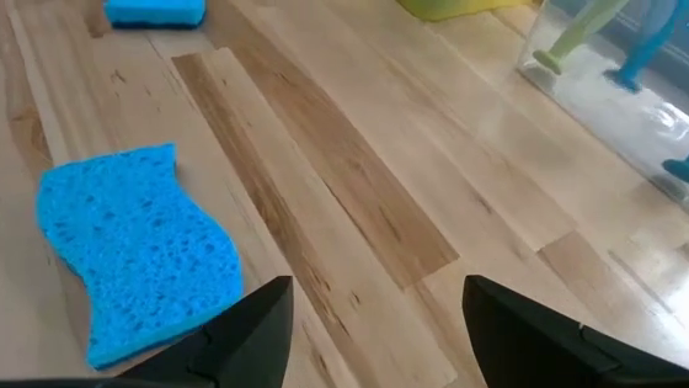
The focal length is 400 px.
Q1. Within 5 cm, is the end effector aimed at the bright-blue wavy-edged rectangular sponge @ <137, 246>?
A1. No

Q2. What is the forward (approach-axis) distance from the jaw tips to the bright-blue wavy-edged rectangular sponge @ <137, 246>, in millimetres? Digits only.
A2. 70

